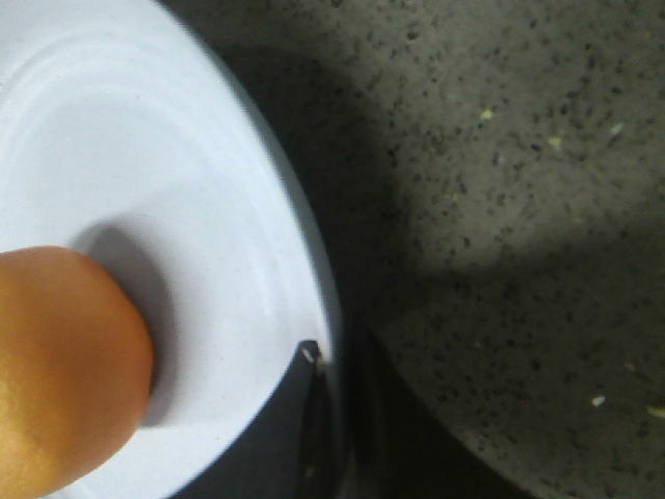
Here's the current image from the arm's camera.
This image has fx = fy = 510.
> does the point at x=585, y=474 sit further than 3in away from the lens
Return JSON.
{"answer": true}
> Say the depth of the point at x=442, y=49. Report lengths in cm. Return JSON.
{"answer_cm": 13}
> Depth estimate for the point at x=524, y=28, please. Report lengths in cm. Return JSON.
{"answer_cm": 12}
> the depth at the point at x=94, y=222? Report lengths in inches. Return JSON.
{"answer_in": 7}
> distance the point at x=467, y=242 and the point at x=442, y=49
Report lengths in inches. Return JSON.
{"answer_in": 2}
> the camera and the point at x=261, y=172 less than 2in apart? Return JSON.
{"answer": false}
